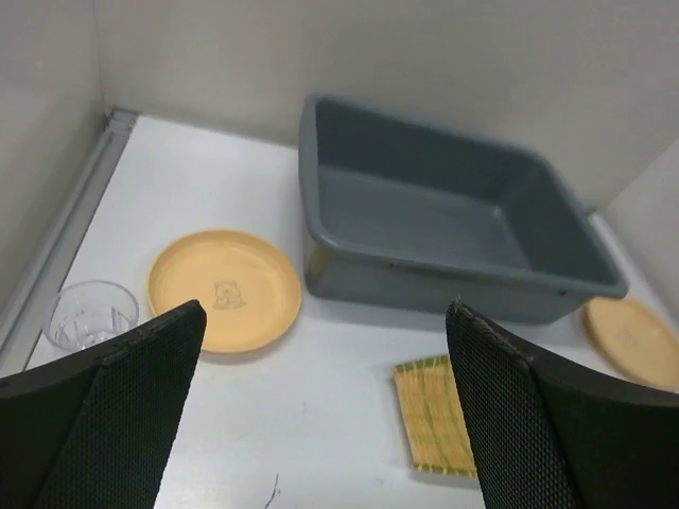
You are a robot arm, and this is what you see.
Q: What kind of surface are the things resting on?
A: They are resting on a flat white surface with plain walls around it.
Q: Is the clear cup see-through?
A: Yes, the clear cup is see-through.
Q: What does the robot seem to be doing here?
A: Possibly clearing tableware into a bin
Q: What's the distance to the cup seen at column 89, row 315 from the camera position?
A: 18.8 in
